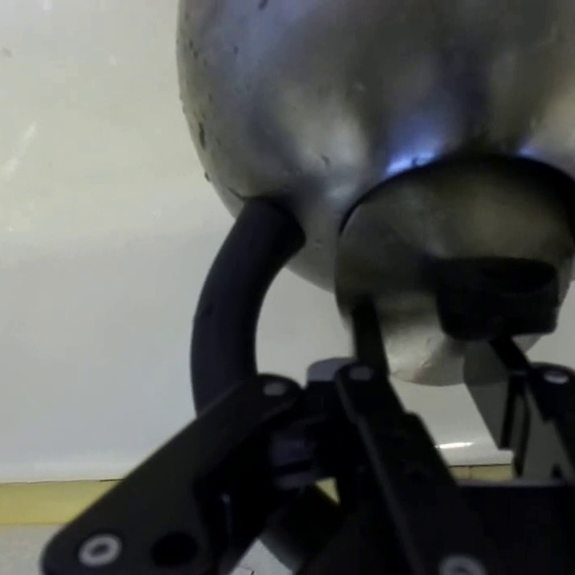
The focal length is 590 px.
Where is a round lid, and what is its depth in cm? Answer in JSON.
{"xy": [395, 240], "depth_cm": 13.7}
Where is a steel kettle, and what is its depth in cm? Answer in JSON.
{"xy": [467, 79], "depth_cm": 12.0}
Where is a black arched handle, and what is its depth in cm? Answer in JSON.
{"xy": [231, 312], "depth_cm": 14.1}
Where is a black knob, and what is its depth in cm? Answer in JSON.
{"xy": [500, 299], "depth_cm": 12.9}
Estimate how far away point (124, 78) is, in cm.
28.6
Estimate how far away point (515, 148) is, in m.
0.128
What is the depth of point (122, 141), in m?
0.322
